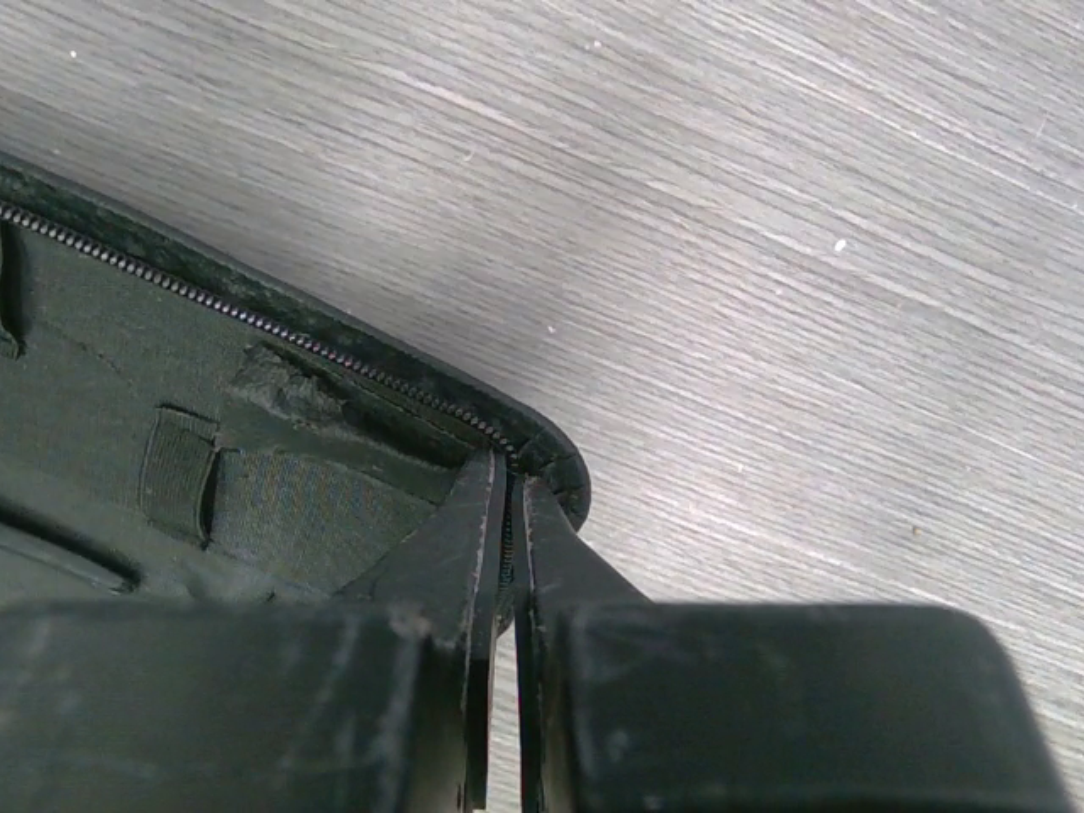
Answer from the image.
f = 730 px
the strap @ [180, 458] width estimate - 1.8 centimeters
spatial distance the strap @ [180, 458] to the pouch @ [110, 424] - 1.9 centimeters
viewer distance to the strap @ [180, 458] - 18.8 centimeters
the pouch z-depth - 18.5 centimeters
